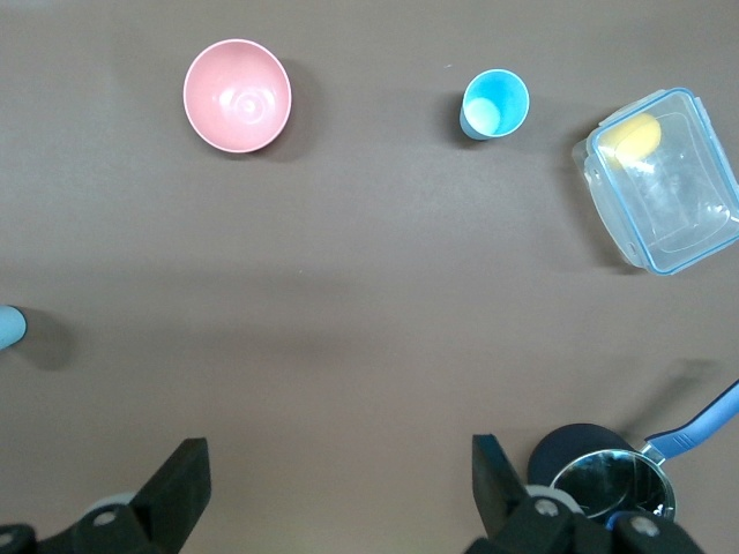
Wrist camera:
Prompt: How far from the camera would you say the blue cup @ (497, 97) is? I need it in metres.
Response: 0.565 metres

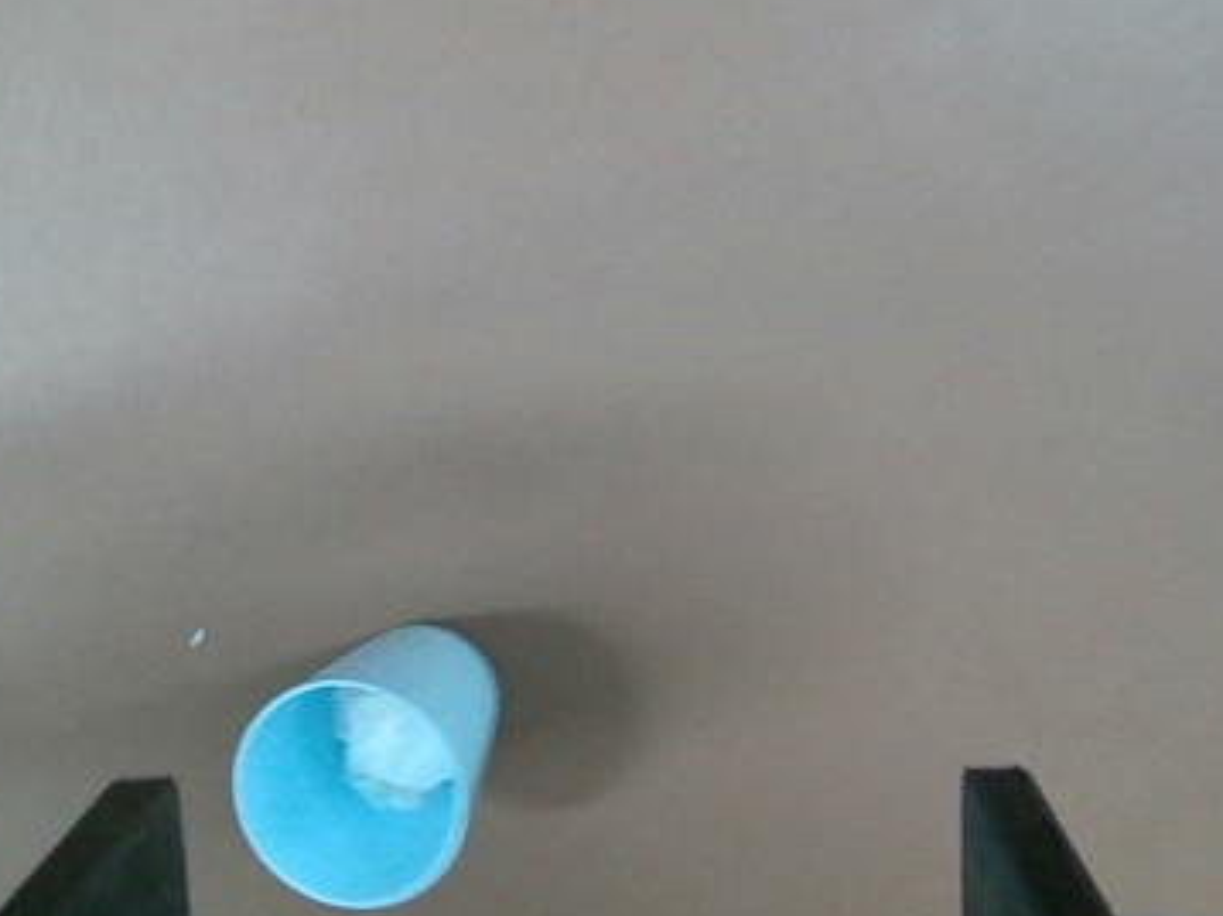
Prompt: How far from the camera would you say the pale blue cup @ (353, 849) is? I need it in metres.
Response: 0.431 metres

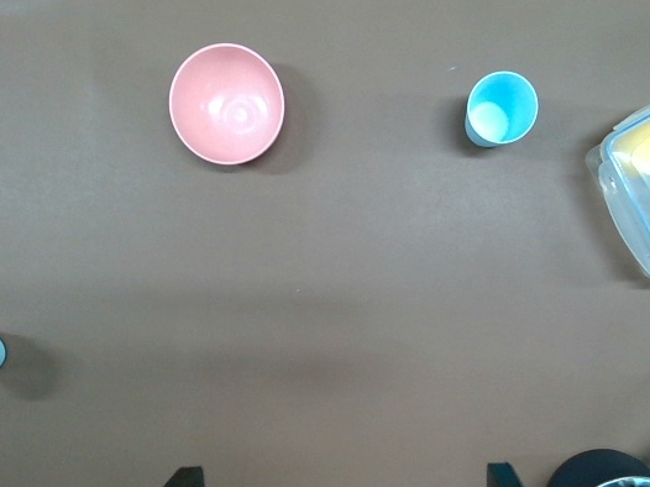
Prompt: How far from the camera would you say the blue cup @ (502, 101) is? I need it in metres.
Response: 0.571 metres

